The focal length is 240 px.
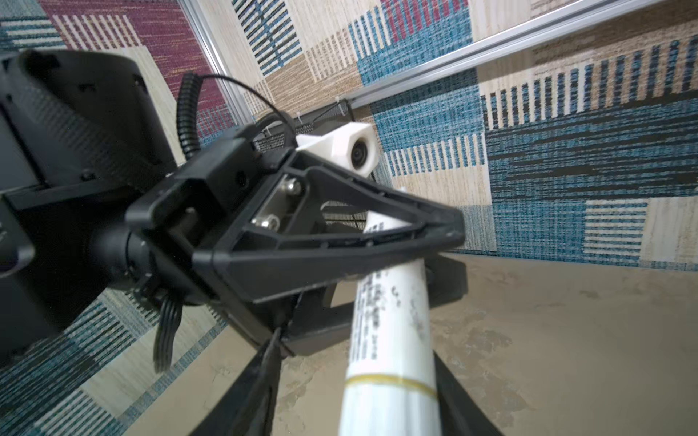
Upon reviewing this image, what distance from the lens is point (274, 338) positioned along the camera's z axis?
0.301 ft

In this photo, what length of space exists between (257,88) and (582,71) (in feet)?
2.27

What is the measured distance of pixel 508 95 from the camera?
0.41m

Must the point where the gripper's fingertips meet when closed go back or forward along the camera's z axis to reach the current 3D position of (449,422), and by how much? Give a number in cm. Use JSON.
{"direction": "back", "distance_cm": 3.3}

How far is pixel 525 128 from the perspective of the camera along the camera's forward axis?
1.371 ft

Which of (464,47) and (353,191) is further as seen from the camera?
(464,47)

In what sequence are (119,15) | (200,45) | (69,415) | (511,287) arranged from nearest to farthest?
(511,287)
(69,415)
(119,15)
(200,45)

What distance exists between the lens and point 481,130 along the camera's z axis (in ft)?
1.49

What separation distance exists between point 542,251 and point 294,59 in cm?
66.9

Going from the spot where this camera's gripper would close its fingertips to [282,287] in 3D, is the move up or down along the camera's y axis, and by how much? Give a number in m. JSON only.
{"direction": "up", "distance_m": 0.024}

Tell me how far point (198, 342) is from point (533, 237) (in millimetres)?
850

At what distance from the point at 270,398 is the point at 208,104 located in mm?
807

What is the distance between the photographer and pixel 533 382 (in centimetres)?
32.5

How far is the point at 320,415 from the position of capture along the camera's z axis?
0.39m

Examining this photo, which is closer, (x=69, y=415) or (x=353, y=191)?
(x=353, y=191)

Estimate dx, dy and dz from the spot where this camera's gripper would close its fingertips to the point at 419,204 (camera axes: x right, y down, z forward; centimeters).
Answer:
(3.1, -5.4, 0.5)

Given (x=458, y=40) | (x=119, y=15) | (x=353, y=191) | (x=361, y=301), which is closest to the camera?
(x=361, y=301)

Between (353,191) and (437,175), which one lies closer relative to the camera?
(353,191)

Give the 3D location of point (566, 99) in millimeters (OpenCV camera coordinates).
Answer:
(337, -165, 374)

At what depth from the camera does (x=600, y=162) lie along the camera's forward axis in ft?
1.27

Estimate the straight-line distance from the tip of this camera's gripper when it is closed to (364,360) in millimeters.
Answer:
32

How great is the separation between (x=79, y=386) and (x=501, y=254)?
3.049 ft

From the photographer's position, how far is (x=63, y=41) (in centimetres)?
49.1

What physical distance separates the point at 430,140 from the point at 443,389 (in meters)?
0.51

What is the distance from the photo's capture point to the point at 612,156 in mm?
378

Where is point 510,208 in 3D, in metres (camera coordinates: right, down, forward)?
(0.333, -0.012, 0.495)

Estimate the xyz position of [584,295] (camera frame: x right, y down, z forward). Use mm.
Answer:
(384, 121, 393)
